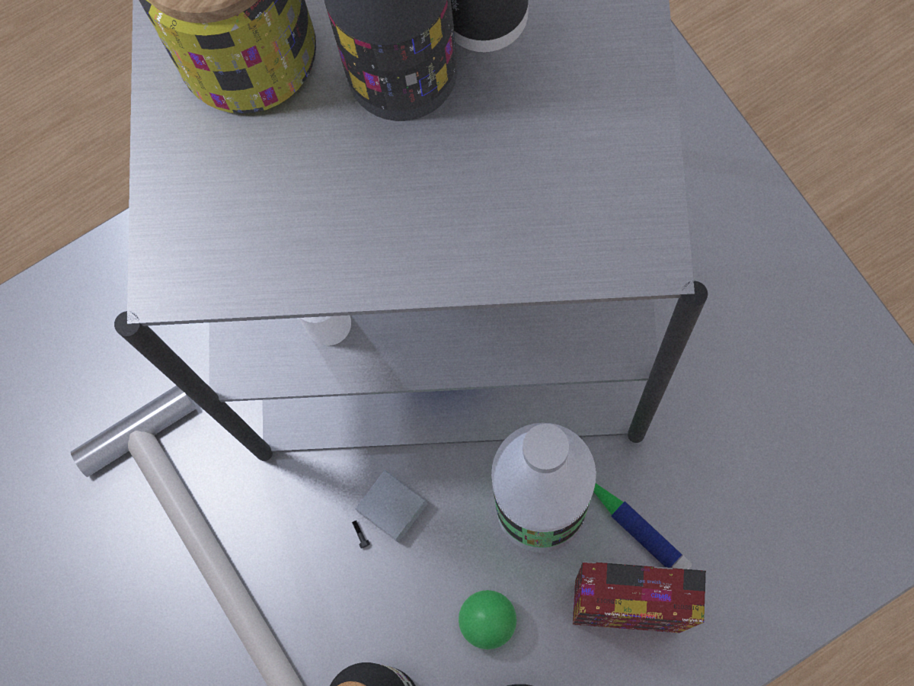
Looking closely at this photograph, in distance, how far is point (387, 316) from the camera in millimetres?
1016

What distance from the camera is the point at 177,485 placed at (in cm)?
119.5

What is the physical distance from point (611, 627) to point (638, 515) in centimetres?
9.6

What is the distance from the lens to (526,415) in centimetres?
121.0

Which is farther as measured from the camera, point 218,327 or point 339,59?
point 218,327

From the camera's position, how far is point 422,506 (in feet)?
3.88

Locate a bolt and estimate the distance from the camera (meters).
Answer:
(360,535), 1.192 meters

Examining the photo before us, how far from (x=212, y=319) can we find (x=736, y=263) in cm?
59.1

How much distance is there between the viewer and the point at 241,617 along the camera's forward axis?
3.809 ft

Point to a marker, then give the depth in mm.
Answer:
[642, 530], 1170 mm

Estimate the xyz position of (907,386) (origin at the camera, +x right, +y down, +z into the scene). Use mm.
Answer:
(389, 38, 1207)

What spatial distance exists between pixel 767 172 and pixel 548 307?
0.35m

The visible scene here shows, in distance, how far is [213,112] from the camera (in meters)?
0.83

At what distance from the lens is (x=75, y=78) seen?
225.6 centimetres

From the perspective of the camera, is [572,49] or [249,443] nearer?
[572,49]

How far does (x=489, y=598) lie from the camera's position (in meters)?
1.14

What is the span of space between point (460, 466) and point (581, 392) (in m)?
0.12

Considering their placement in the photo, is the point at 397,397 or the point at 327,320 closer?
the point at 327,320

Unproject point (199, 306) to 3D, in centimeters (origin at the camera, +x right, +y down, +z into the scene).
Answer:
(-14.8, -2.1, 80.1)
